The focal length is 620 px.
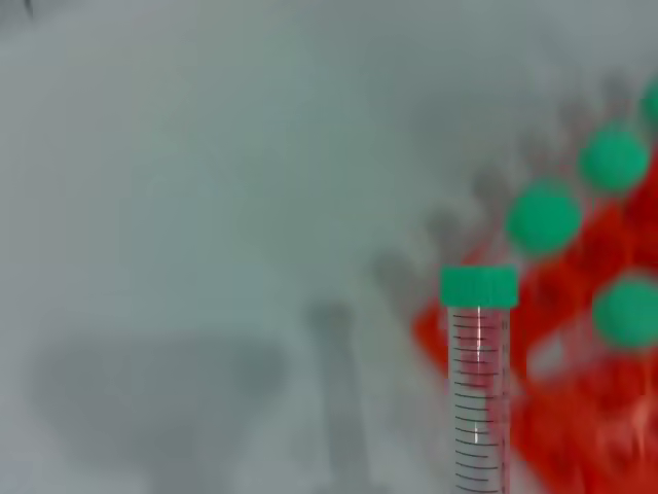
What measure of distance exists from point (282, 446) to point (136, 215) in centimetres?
12.6

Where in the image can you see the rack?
(576, 433)

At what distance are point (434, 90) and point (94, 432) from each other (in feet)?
0.800

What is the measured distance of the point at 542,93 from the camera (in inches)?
14.22

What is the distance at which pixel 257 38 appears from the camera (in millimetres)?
342

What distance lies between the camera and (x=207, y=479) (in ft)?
0.855

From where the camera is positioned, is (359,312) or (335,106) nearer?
(359,312)

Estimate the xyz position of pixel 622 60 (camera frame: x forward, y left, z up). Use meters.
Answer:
(0.380, -0.180, 0.114)

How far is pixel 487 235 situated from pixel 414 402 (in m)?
0.096

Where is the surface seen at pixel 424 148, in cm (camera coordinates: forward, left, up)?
(33.6, -5.5, 5.4)

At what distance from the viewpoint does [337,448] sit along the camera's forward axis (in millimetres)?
273

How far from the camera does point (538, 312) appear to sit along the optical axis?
0.837 ft

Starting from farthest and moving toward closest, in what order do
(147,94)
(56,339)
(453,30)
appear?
(453,30), (147,94), (56,339)

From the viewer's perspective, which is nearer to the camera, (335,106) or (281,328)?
(281,328)

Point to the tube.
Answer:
(478, 402)

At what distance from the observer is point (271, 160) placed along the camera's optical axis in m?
0.318

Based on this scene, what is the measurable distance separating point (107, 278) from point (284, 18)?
17.3 centimetres

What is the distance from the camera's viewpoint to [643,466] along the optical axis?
9.36 inches

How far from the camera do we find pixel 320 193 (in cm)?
31.6
